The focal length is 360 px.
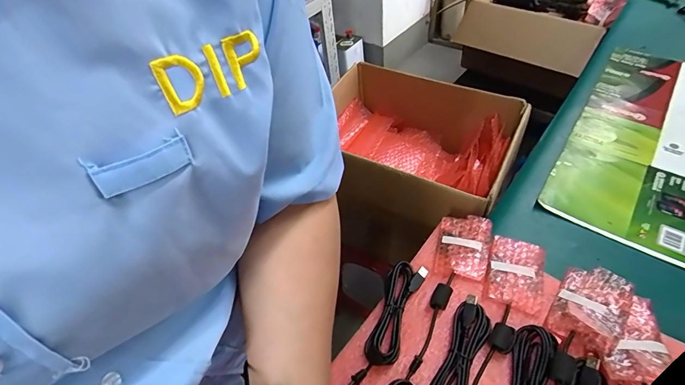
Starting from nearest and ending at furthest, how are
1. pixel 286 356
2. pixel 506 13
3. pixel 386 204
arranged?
pixel 286 356 → pixel 386 204 → pixel 506 13

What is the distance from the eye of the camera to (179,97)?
14.6 cm

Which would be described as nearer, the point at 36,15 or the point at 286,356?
the point at 36,15

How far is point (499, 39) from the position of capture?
1.14 meters

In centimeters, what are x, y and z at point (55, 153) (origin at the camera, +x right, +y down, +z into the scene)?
(-9.8, -1.3, 12.3)

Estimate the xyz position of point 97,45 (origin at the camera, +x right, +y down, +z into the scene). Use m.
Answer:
(-0.085, -0.051, 0.125)

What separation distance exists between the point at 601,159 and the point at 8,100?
0.80 metres

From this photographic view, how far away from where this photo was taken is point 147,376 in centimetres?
23.3

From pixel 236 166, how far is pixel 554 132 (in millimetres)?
705

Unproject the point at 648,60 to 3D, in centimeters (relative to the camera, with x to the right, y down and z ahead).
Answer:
(75.0, -32.5, 88.6)

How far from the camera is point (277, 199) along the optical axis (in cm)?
27.1

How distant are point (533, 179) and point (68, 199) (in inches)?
26.37

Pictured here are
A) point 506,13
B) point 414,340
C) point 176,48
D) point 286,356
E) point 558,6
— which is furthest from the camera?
point 558,6

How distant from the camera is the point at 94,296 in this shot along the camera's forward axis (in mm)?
147

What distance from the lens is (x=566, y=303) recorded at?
45.6cm

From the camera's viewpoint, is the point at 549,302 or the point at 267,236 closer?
the point at 267,236

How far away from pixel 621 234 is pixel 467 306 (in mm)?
301

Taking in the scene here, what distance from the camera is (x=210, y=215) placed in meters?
0.18

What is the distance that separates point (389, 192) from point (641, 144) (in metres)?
0.48

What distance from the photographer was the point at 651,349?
404 mm

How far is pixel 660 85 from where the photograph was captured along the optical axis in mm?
806

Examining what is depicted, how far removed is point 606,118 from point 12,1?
89.8 cm

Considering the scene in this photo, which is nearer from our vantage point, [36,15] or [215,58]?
[36,15]
